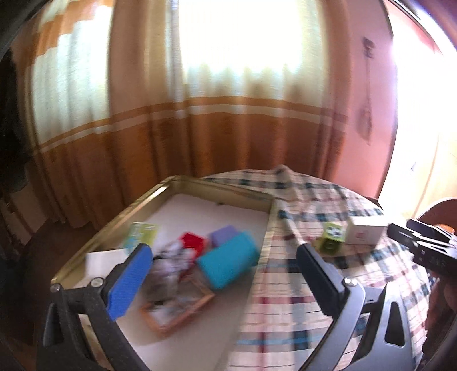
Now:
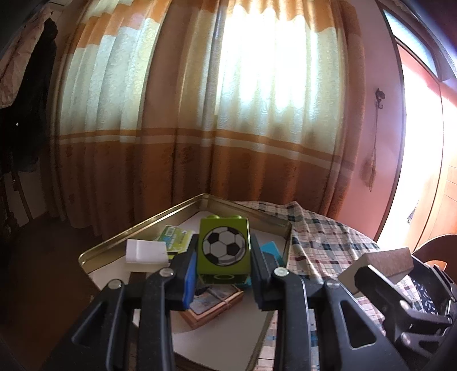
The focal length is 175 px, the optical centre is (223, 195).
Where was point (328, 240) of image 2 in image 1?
[324, 208]
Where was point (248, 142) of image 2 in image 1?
[226, 105]
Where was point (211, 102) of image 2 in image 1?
[178, 71]
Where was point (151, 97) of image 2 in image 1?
[114, 82]
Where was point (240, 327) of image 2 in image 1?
[213, 334]
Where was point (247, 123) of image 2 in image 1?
[221, 86]
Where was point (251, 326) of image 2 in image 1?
[226, 331]
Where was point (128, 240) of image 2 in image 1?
[89, 255]
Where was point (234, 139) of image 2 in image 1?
[210, 105]
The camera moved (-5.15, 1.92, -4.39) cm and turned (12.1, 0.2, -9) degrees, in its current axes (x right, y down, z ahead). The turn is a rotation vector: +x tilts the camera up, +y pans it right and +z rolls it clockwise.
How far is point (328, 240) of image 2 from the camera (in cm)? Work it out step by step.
Match in image 1: (324, 208)
Lens distortion: too large to triangulate
Depth by eye ≈ 34.3 cm
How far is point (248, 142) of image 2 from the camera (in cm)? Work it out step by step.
Match in image 1: (226, 105)
Lens distortion: too large to triangulate
Depth by eye ≈ 67.9 cm
